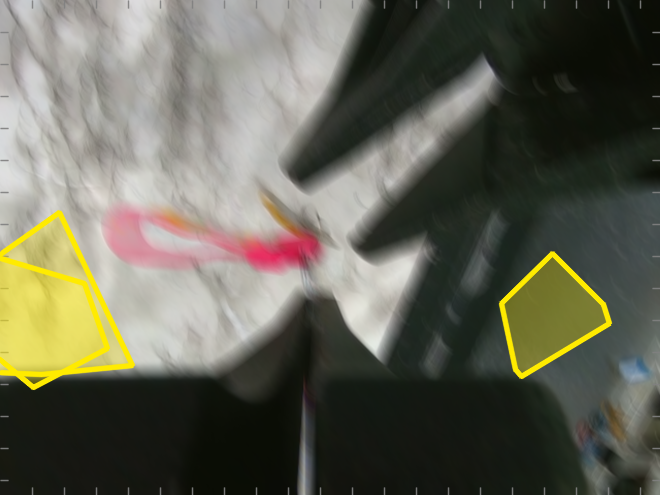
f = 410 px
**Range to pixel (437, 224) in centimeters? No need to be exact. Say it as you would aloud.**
Twelve centimetres.

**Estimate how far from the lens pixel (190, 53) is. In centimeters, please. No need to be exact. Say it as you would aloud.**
Twenty-seven centimetres.

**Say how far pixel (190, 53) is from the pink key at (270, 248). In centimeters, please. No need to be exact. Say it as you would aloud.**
Twenty centimetres.

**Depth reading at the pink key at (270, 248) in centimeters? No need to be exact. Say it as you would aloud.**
Fourteen centimetres.

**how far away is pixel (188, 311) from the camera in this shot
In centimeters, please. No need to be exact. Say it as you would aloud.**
Thirty-two centimetres.

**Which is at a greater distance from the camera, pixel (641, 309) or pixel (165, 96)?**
Pixel (641, 309).

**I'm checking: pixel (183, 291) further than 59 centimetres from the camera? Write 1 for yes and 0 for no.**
0

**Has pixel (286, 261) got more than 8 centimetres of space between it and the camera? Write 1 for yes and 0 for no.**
1

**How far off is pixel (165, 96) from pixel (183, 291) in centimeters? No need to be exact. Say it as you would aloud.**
Fourteen centimetres.

